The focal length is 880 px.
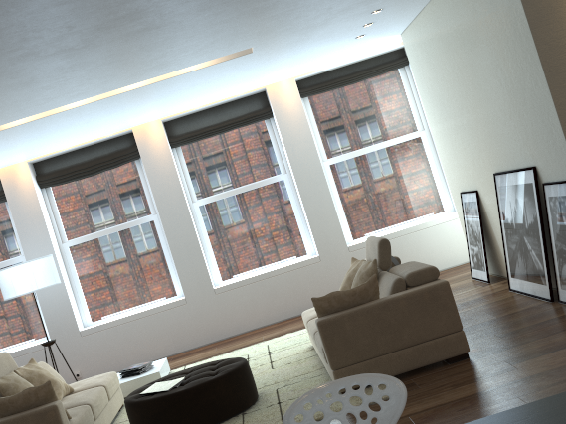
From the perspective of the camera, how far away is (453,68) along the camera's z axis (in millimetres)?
8972

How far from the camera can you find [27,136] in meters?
9.44

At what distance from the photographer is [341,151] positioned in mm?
12008

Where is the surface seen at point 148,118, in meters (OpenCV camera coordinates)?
(-1.69, -1.17, 11.00)

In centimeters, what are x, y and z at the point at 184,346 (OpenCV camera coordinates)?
(-129, 176, 1153)

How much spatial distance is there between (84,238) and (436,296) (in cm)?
658

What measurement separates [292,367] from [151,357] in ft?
12.9

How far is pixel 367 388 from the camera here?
6.38 meters

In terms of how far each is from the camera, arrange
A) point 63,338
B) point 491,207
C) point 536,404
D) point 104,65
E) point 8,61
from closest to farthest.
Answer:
point 536,404
point 8,61
point 104,65
point 491,207
point 63,338

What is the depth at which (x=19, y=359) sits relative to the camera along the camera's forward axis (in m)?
11.4

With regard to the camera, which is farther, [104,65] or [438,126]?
[438,126]

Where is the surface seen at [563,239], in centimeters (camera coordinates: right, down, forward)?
(223, 22, 713)

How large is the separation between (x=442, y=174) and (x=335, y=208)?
4.97 feet

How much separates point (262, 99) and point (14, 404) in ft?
21.2

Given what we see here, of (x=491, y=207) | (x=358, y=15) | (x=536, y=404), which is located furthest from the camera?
(x=491, y=207)

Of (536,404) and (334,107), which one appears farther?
(334,107)

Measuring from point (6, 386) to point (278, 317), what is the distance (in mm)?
5004

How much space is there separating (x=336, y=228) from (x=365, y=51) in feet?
7.64

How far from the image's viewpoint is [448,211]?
1203cm

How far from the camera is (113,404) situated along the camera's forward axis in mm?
8234

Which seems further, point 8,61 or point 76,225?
point 76,225

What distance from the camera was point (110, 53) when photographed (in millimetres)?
6814

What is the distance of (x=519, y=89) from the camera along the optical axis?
731 cm
